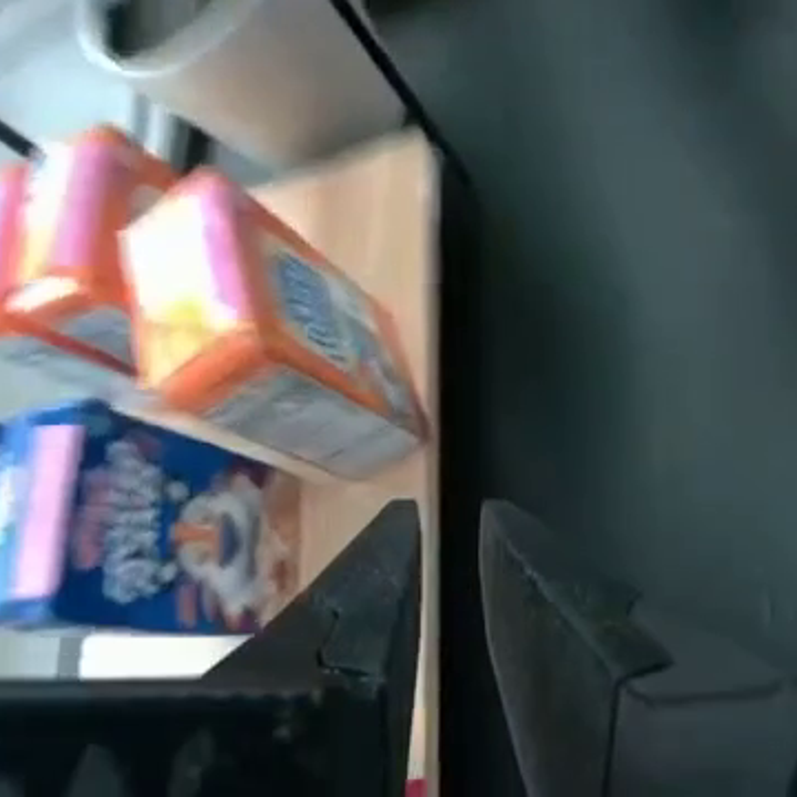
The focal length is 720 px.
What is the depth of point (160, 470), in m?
0.259
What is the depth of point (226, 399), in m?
0.226
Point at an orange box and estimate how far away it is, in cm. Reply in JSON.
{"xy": [273, 357], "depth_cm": 21.8}
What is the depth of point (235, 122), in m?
0.366
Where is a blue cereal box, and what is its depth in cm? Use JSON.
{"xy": [140, 528], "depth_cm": 24.8}
